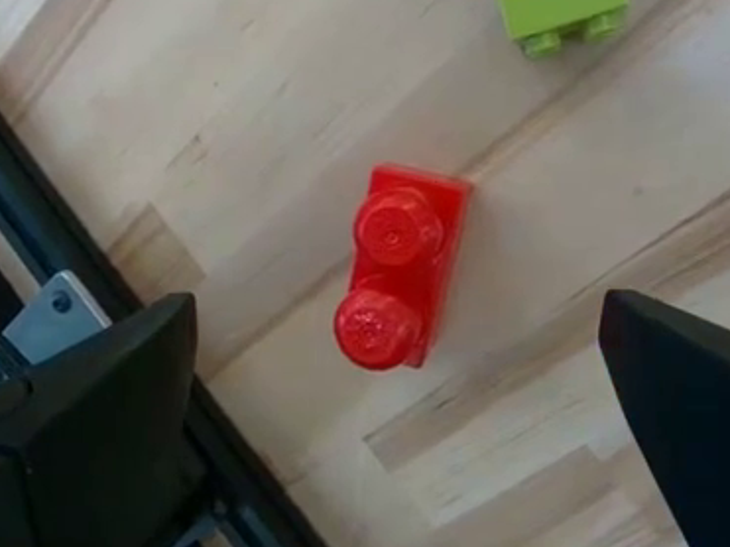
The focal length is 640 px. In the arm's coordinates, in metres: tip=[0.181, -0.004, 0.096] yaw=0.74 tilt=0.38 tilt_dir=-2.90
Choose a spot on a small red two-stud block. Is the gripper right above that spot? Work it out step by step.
Small red two-stud block: pixel (398, 270)
Going straight down, the gripper lands at: (487, 206)
Gap right in the picture ≈ -0.023 m
Gap up in the picture ≈ -0.017 m
Picture right, in the arm's axes = (cos(yaw), sin(yaw)) = (cos(0.74), sin(0.74)) = (0.738, 0.674)
Picture up, in the arm's axes = (-sin(yaw), cos(yaw)) = (-0.674, 0.738)
Move = gap right × picture right + gap up × picture up = -0.023 × (0.738, 0.674) + (-0.017) × (-0.674, 0.738) = (-0.006, -0.028) m
Goal = tip + move = (0.181, -0.004) + (-0.006, -0.028) = (0.175, -0.032) m
Length of the move = √((-0.006)² + (-0.028)²) = 0.029 m
Lined up (within 0.02 m)? 0.029 ≥ 0.02, so no
